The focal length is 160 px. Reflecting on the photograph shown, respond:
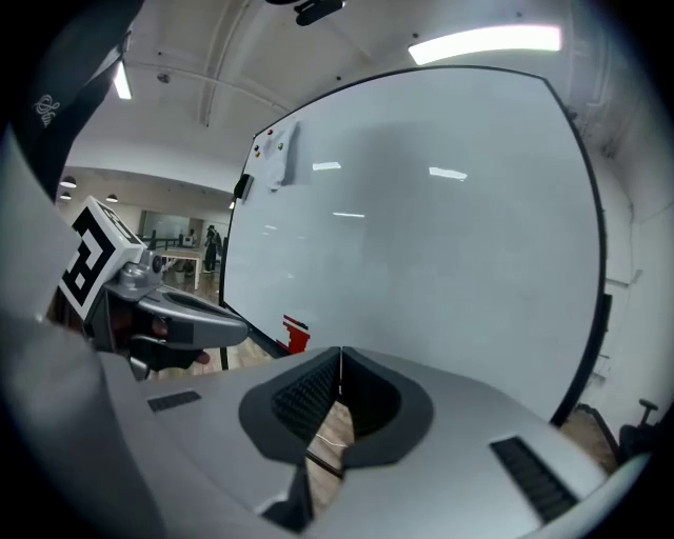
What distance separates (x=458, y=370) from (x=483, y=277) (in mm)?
167

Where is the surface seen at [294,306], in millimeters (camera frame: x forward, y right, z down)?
(416, -125, 100)

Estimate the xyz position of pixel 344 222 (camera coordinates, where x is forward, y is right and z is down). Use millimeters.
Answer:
(346, 10, -106)

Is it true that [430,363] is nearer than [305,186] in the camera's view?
Yes

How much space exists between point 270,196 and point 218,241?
15.984 ft

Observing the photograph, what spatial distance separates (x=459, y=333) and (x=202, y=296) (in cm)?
373.7

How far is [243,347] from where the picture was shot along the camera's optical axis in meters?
1.535

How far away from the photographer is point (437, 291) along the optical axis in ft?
0.812

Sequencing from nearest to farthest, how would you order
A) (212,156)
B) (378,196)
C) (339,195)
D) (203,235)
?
(378,196), (339,195), (212,156), (203,235)

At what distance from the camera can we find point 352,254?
0.334m

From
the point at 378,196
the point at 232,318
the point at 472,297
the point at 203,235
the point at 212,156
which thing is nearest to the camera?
the point at 232,318

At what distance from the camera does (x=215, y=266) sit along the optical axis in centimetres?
407.2

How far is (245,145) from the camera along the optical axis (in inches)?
95.39

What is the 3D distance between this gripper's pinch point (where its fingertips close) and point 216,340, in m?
0.101

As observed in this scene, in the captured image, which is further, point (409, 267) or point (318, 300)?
point (318, 300)

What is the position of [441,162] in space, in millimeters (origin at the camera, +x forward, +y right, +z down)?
(241, 194, -206)

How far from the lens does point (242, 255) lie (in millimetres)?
579

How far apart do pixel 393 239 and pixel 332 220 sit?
15.1 centimetres

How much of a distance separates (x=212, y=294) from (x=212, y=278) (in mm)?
1434

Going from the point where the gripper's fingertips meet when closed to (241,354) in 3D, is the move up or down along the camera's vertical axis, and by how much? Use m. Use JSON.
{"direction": "down", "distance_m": 0.846}

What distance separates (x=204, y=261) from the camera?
3.900 meters

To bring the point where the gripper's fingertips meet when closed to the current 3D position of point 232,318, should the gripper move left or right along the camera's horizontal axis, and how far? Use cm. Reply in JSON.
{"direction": "left", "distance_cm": 9.9}

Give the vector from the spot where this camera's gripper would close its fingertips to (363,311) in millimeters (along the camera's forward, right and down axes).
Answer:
(209, 54, 30)

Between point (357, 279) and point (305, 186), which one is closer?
point (357, 279)

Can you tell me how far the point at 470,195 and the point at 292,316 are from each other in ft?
1.595

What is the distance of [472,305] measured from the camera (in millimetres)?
216

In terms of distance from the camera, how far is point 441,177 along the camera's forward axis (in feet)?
0.798
